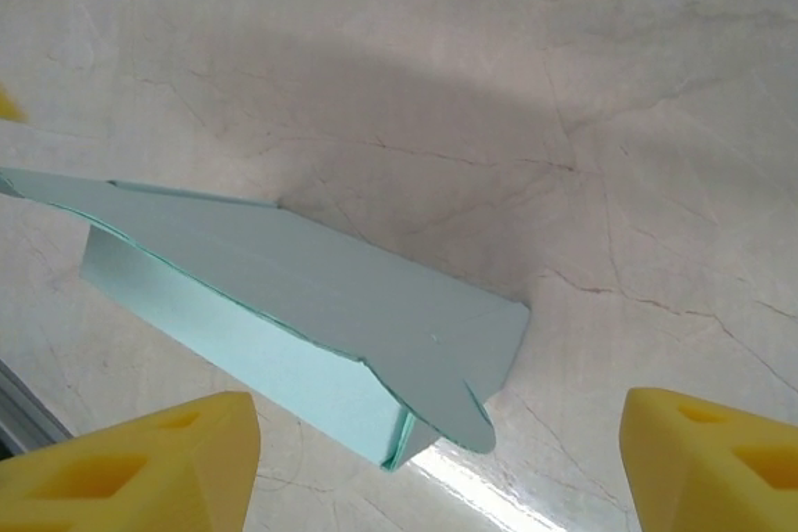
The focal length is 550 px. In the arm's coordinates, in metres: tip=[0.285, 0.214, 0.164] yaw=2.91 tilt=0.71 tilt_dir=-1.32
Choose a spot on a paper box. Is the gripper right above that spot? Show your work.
Paper box: pixel (384, 351)
Spot straight below the gripper: (568, 345)
Gap right in the image ≈ -0.026 m
Gap up in the image ≈ 0.008 m
Image right, in the arm's axes = (cos(yaw), sin(yaw)) = (cos(2.91), sin(2.91)) = (-0.973, 0.230)
Image up, in the arm's axes = (-sin(yaw), cos(yaw)) = (-0.230, -0.973)
Move = gap right · image right + gap up · image up = -0.026 · (-0.973, 0.230) + 0.008 · (-0.230, -0.973) = (0.023, -0.014) m
New position = tip + move = (0.285, 0.214) + (0.023, -0.014) = (0.308, 0.200) m
Distance to move = √(0.023² + (-0.014)²) = 0.027 m
Lined up (within 0.02 m)? 0.027 ≥ 0.02, so no
